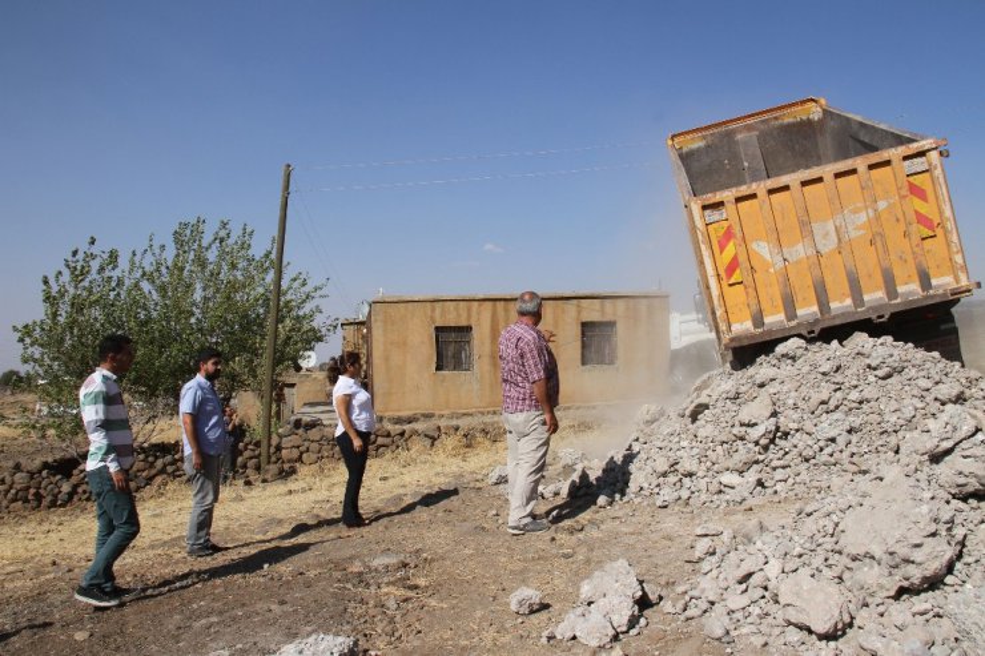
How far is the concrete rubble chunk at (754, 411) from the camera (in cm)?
570.3
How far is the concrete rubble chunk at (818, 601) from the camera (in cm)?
333.6
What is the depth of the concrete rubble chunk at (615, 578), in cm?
393.8
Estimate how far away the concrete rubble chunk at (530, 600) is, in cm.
405.9
